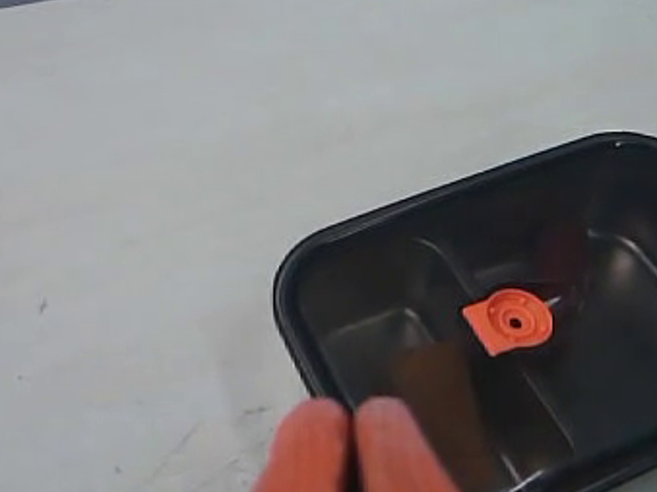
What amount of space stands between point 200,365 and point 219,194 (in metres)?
0.106

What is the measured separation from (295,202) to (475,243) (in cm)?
10.7

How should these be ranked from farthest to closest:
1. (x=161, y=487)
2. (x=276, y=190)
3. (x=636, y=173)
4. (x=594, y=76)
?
(x=594, y=76) > (x=276, y=190) > (x=636, y=173) > (x=161, y=487)

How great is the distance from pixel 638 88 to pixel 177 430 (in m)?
0.351

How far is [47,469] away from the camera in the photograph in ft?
1.392

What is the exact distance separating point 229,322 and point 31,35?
248 millimetres

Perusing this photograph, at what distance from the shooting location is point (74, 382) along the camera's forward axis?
1.476 feet

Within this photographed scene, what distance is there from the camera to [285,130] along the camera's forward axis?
0.551 meters

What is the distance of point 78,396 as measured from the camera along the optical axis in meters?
0.446

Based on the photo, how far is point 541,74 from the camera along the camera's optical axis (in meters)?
0.590

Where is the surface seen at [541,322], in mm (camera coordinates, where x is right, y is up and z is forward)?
(89, -32, 399)

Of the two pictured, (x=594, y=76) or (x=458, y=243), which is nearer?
(x=458, y=243)

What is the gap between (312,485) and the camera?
3.70 inches

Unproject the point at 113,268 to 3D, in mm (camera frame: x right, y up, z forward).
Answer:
(-110, -11, 489)

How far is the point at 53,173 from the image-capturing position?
1.726 feet

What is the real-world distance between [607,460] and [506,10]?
0.350 m

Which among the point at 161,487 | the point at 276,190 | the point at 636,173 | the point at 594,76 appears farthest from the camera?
the point at 594,76

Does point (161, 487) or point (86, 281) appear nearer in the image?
point (161, 487)

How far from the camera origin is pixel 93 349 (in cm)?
46.1

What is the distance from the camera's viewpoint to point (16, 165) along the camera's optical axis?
0.529 metres

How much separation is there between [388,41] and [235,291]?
21.0 cm

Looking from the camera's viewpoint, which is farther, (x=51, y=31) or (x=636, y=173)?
(x=51, y=31)

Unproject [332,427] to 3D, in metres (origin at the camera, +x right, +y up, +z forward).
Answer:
(0.000, -0.020, 0.107)
